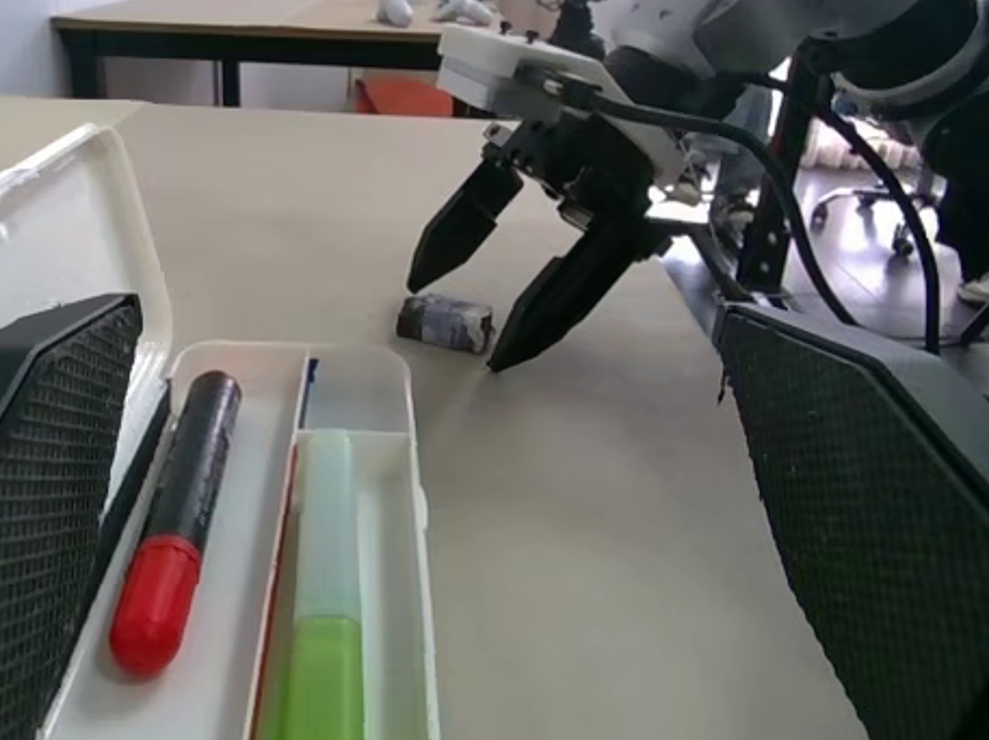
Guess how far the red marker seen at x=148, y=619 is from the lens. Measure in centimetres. 21.1 centimetres
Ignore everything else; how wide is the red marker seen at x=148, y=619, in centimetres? 1.7 centimetres
